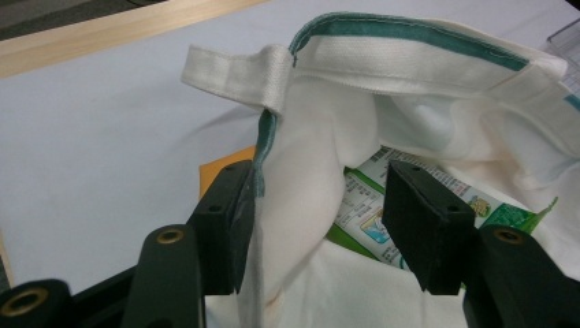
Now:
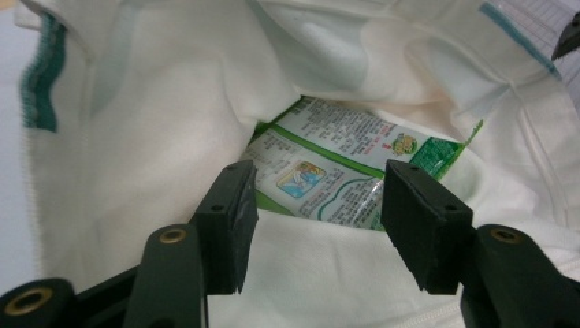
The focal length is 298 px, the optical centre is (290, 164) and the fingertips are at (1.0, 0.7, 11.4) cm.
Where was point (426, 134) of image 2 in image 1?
[498, 200]
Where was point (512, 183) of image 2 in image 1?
[576, 253]
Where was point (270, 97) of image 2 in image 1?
[363, 150]
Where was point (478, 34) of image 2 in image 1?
[557, 116]
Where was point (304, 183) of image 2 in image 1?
[385, 230]
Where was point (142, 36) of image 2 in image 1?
[287, 106]
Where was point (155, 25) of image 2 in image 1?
[297, 96]
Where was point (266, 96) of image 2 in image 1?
[359, 148]
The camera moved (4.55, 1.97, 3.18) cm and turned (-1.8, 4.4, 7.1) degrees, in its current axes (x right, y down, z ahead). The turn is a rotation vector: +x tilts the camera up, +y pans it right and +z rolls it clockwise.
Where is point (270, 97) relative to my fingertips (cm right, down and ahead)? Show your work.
Match in image 1: (363, 150)
Lens distortion: small
With the camera's turn undone = (363, 150) rotated by (1.8, -4.4, -7.1) degrees = (337, 134)
Parallax in x = 337 - 270 = 67 px
Pixels from centre = 337 - 290 = 47 px
Depth = (focal length × move right - pixels from centre × move ahead) / parallax = (298 × 4.55 - 47 × 3.18) / 67 = (1355.9 - 149.46) / 67 = 1206.44 / 67 = 18.0 cm
Right of the camera = (x - centre x) × depth / focal length = (270 - 290) × 18.0 / 298 = -1.2 cm
Down from the camera = (y - centre y) × depth / focal length = (97 - 164) × 18.0 / 298 = -4.0 cm
Offset = (right, down, depth) - fingertips = (-1.2, -4.0, 18.0) - (1.0, 0.7, 11.4) = (-2.2, -4.7, 6.6) cm
Would the fingertips close on that exact spot? no
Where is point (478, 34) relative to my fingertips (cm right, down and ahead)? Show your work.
Match in image 1: (557, 116)
Lens distortion: small
With the camera's turn undone = (557, 116) rotated by (1.8, -4.4, -7.1) degrees = (512, 80)
Parallax in y = 80 - 34 = 46 px
Pixels from centre = 80 - 164 = -84 px
Depth = (focal length × move down - pixels from centre × move ahead) / parallax = (298 × 1.97 - (-84) × 3.18) / 46 = (587.06 - (-267.12)) / 46 = 854.18 / 46 = 18.6 cm
Right of the camera ≈ 11.9 cm
Down from the camera ≈ -8.2 cm
Offset = (right, down, depth) - fingertips = (11.9, -8.2, 18.6) - (1.0, 0.7, 11.4) = (10.9, -8.9, 7.2) cm
Would the fingertips close on that exact spot? no
